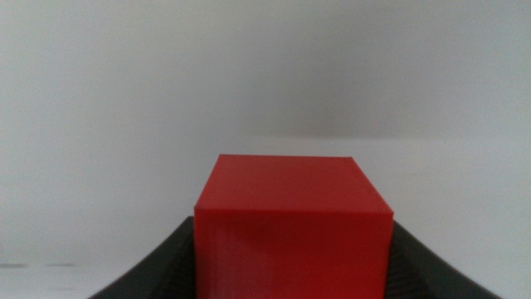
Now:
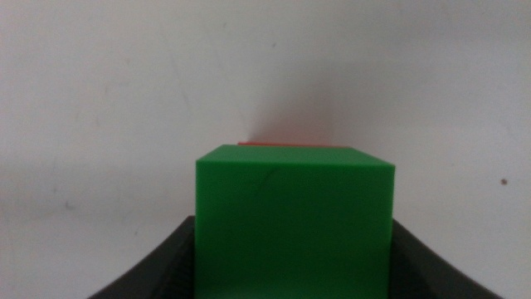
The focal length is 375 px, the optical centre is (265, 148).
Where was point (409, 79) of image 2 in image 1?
[146, 108]
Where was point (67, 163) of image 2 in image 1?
out of view
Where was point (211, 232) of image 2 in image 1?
moved
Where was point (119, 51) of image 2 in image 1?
out of view
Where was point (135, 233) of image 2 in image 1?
out of view
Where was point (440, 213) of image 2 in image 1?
hidden
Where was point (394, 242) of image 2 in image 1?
on the gripper
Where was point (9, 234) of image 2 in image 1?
out of view
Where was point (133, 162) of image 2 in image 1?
out of view
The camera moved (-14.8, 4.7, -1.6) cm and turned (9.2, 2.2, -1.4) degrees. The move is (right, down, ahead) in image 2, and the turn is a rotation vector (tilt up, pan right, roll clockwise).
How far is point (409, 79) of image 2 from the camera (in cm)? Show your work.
Match in image 1: (146, 108)
Lens distortion: small
With the camera's turn undone = (146, 108) rotated by (-9.2, -2.2, 1.4) degrees = (131, 165)
Shift in x = 131 - 409 = -278 px
Pixels from centre = 131 - 265 = -134 px
Depth = (focal length × move right - pixels from centre × move ahead) / shift = (375 × (-14.8) - (-134) × (-1.6)) / (-278) = (-5550 - 214.4) / (-278) = -5764.4 / (-278) = 20.7 cm
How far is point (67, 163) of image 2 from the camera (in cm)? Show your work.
Match in image 1: out of view, so can't triangulate
Estimated depth ≈ 21.0 cm
